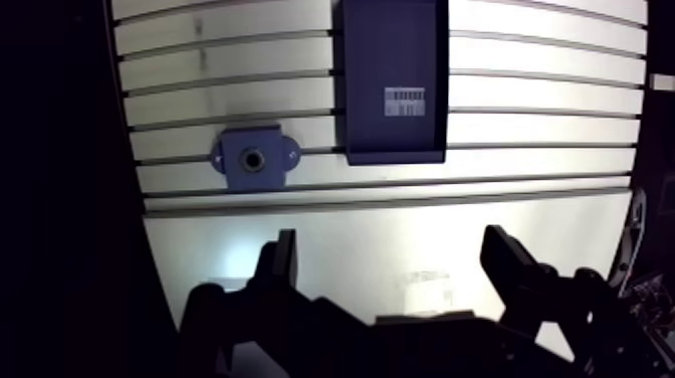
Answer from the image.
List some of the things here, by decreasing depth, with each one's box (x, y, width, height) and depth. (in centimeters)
blue block with hole: [210, 126, 91, 66]; 47.8 cm
blue rectangular tray: [342, 0, 107, 165]; 44.2 cm

